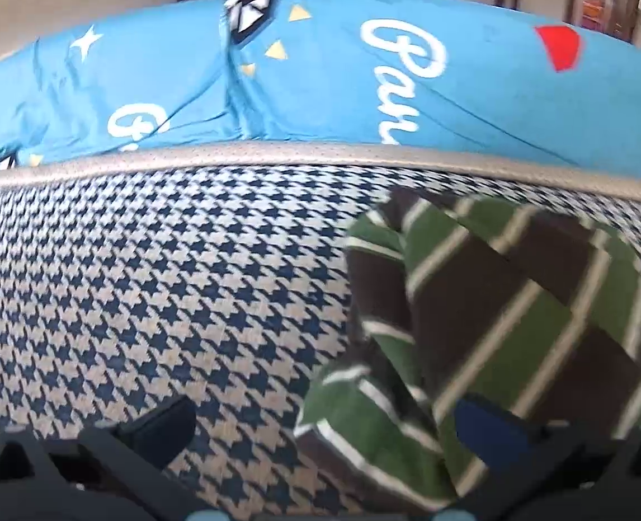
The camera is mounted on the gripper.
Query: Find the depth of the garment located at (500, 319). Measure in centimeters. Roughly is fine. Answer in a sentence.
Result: It's 18 cm away.
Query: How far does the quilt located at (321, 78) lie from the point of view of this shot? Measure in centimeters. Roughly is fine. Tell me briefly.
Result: Roughly 39 cm from the viewpoint.
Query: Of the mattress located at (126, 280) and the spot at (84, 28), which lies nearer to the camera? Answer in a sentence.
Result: The mattress located at (126, 280) sits closer.
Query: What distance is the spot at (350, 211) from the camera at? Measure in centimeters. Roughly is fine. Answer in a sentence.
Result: I'd say 34 cm.
